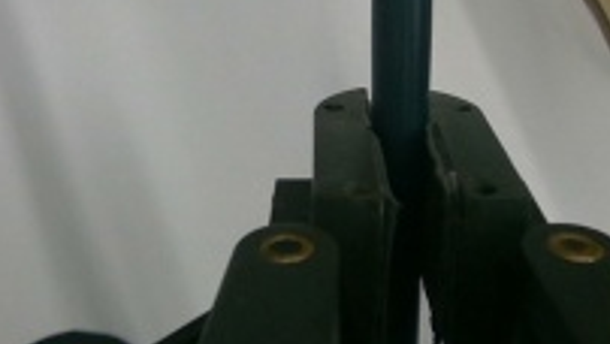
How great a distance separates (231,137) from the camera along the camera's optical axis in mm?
166

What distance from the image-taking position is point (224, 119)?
166 mm

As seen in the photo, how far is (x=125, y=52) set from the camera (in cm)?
16.2

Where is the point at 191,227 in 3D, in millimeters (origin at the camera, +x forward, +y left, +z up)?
(157, 26, -13)

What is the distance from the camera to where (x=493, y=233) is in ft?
0.246

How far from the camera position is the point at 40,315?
0.465ft

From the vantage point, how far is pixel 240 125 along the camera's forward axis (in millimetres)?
167

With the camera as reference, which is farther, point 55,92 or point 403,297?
point 55,92

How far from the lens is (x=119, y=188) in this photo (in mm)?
153

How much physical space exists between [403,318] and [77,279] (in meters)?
0.082

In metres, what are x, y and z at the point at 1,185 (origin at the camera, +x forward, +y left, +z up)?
(0.145, 0.065, -0.003)

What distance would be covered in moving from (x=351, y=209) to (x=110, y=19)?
110 mm

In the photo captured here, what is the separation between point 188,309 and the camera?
0.152 metres

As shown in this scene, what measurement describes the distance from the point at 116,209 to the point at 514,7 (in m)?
0.141

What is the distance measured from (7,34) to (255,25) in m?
0.061

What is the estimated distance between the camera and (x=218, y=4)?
173 millimetres

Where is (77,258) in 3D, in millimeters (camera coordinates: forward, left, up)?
(147, 49, -18)

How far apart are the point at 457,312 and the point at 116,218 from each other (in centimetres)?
9.5

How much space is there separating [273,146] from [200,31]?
3.6 cm
